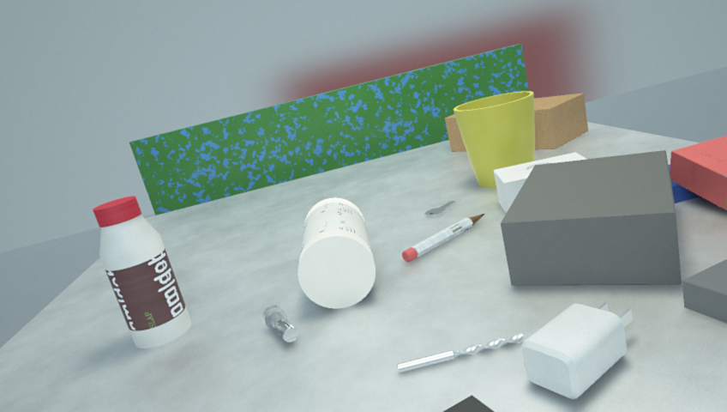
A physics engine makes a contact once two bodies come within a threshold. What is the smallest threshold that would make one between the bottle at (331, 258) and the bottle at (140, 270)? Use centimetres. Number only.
10
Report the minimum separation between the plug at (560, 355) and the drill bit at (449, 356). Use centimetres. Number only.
2
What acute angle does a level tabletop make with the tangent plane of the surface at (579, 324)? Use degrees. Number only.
0
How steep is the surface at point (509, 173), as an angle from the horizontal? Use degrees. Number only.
0
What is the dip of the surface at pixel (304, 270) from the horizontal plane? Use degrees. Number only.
90
